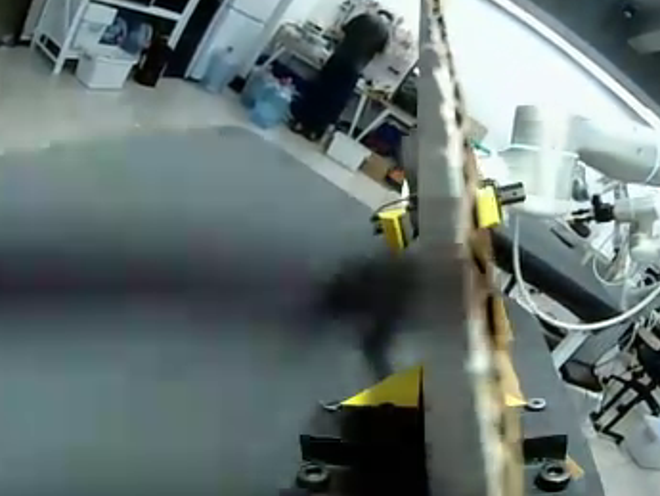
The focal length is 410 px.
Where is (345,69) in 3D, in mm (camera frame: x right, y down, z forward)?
(91, -1803, 3858)

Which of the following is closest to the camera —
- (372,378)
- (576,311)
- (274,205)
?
(372,378)

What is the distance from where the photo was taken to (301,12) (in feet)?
14.130

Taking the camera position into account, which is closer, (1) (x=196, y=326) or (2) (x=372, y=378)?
(1) (x=196, y=326)

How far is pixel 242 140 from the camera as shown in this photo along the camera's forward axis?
0.676 metres

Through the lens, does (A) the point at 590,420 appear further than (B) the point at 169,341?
Yes

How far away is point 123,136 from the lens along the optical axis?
454 mm

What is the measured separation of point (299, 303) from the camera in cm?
38.2

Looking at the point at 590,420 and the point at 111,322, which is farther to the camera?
the point at 590,420

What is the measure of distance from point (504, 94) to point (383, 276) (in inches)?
177.65

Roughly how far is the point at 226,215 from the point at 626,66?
16.083 ft

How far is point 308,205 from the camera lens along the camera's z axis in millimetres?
595

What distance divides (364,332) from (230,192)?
24.2 centimetres

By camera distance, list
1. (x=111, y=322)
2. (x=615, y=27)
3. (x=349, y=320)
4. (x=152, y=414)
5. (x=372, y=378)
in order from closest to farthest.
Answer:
(x=152, y=414), (x=111, y=322), (x=372, y=378), (x=349, y=320), (x=615, y=27)

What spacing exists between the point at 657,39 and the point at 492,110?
6.954 ft

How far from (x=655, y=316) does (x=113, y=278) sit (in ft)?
7.335

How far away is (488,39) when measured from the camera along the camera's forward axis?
13.191 feet

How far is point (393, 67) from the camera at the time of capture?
4475mm

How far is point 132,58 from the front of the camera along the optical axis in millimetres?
2525

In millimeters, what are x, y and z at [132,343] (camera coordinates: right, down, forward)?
(-134, 63, 242)

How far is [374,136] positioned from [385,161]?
359 millimetres

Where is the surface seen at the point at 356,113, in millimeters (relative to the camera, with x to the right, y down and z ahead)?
(260, -1482, 4325)

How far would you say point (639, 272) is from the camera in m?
1.613
